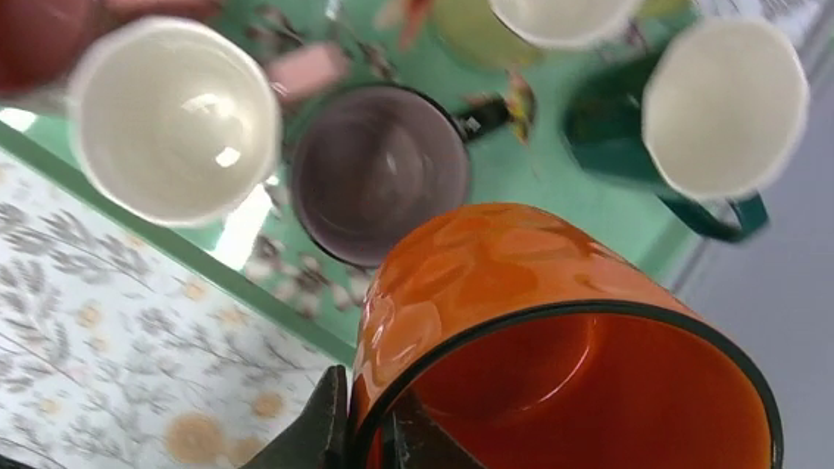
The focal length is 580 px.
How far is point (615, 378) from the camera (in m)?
0.172
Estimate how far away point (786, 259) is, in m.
0.385
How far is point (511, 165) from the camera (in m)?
0.373
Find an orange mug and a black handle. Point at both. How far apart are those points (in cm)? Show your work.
Orange mug: pixel (542, 350), depth ≈ 18.7 cm
Black handle: pixel (489, 115), depth ≈ 29.2 cm
Offset in the image plane ≈ 11.1 cm
Depth offset = 29.2 - 18.7 = 10.5 cm
Total distance = sqrt(offset in the image plane^2 + depth offset^2) = sqrt(11.1^2 + 10.5^2) = 15.3 cm
